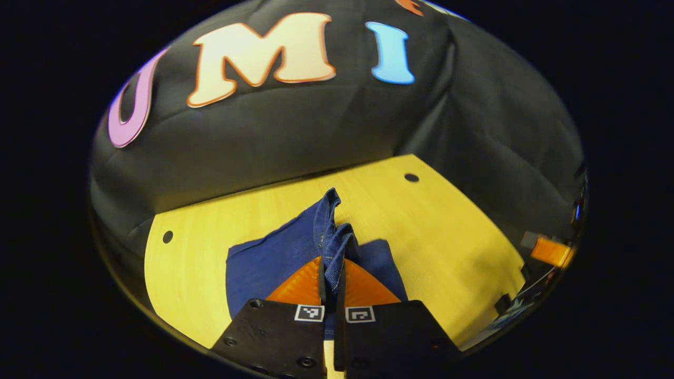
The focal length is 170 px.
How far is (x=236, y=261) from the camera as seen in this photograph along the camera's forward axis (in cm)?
27.9

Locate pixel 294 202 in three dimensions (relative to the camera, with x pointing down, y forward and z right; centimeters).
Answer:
(3.1, 45.1, -12.0)

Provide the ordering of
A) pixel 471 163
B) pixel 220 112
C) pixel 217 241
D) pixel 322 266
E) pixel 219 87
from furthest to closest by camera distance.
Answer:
pixel 471 163
pixel 217 241
pixel 220 112
pixel 219 87
pixel 322 266

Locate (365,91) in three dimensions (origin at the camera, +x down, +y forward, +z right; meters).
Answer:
(-0.297, 0.359, 0.073)

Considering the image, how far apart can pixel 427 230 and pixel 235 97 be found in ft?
1.89

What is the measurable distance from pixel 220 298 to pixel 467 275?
1.813 ft

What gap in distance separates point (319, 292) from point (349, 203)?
370 mm

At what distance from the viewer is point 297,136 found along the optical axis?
392 millimetres

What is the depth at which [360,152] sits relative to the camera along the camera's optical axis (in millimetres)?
508

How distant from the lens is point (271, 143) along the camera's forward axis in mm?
379

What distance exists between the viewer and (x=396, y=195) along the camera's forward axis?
47.6 centimetres

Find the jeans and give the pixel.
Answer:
[274, 258]

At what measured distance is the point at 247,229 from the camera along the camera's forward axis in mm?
377

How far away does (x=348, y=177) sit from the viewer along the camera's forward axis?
53.7 cm

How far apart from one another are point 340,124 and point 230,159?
0.30 meters

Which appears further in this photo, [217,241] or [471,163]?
[471,163]

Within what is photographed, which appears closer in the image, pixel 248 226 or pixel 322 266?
pixel 322 266

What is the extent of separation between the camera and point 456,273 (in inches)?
10.78
